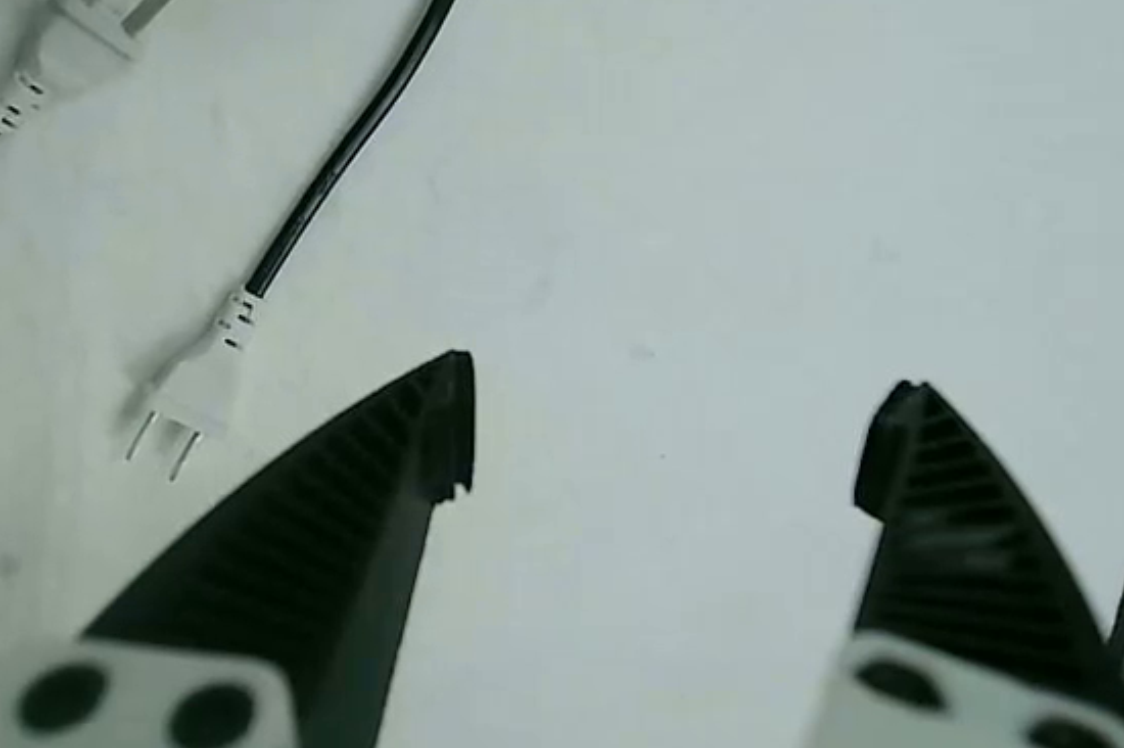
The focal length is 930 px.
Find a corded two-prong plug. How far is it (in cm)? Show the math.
Location: (197, 389)
Endpoints: (165, 370), (238, 396)
Size in the image = √((238 - 165)² + (396 - 370)²) = 77 px
Real size ≈ 2.0 cm
Depth = focal length × real size / size in the image = 930 × 2.0 / 77 = 24.2 cm
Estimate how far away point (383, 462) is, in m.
0.107
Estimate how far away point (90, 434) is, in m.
0.250
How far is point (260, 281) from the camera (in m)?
0.251
